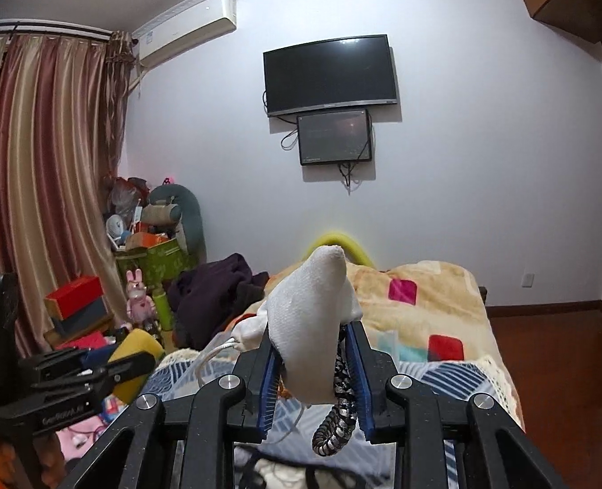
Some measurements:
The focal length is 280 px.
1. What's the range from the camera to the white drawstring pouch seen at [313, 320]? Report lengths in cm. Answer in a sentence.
From the viewpoint of this photo, the white drawstring pouch seen at [313, 320] is 9.9cm away.
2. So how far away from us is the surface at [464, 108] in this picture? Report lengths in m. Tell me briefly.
The surface at [464, 108] lies at roughly 1.212m from the camera.
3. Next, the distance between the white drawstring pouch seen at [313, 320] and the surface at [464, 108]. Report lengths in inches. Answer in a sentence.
In the real scene, the white drawstring pouch seen at [313, 320] and the surface at [464, 108] are separated by 64.8in, point to point.
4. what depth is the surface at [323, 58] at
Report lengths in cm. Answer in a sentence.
The z-distance from the camera to the surface at [323, 58] is 129.8cm.
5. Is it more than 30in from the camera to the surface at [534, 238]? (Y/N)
Y
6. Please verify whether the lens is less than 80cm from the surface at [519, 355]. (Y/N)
N
